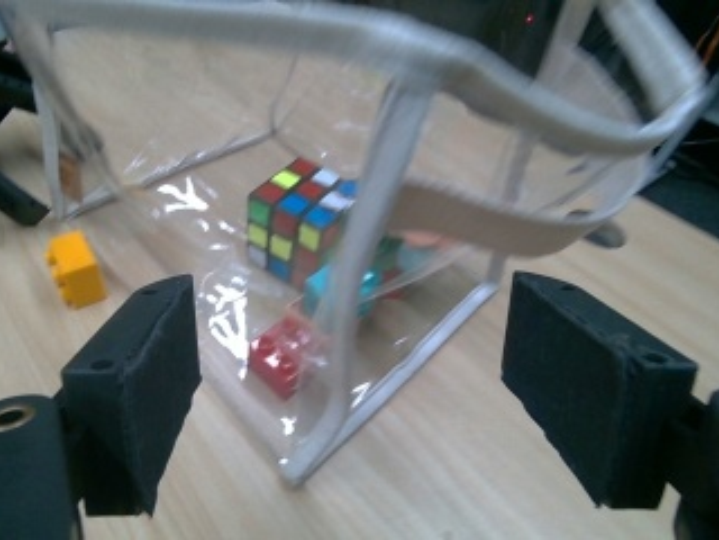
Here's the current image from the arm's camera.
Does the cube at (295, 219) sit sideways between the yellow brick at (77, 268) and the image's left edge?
no
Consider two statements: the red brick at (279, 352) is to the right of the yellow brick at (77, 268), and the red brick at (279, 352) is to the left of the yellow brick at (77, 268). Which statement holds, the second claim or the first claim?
the first claim
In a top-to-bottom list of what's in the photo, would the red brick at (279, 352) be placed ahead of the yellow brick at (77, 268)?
no
